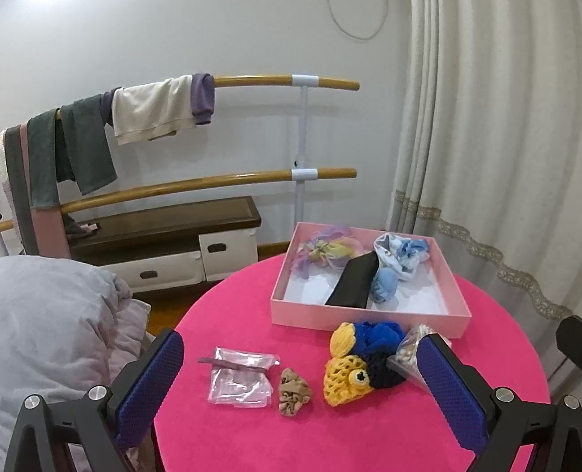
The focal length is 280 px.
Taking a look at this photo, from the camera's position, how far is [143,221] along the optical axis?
148.4cm

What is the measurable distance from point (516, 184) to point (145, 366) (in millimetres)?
1421

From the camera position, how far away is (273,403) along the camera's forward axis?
0.304 meters

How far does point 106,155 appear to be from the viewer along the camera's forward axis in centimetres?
116.4

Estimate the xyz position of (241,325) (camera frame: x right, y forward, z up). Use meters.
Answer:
(-0.077, 0.419, -0.138)

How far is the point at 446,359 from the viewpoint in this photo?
0.277 feet

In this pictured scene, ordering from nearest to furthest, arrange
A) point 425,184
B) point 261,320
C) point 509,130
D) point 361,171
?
point 261,320 < point 509,130 < point 425,184 < point 361,171

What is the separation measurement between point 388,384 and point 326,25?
1801 mm

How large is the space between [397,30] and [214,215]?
1.705 meters

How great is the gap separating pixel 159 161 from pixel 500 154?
6.014 ft

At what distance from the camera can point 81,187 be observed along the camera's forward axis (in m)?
1.156

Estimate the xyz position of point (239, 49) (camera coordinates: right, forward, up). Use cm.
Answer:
(-28.9, 133.3, 105.9)

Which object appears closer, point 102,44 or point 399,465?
point 399,465

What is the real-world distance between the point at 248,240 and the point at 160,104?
2.788 ft

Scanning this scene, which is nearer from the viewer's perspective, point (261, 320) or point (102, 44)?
point (261, 320)

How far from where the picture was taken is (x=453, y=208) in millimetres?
1375

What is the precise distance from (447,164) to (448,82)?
480 millimetres

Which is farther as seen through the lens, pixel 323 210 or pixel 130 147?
pixel 323 210

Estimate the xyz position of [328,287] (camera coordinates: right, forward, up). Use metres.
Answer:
(0.068, 0.505, -0.094)

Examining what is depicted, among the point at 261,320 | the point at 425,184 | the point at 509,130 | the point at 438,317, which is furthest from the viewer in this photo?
the point at 425,184

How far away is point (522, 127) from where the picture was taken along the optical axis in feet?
2.864

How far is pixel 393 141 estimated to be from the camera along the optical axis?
1.880 metres

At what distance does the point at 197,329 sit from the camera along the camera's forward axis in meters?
0.403
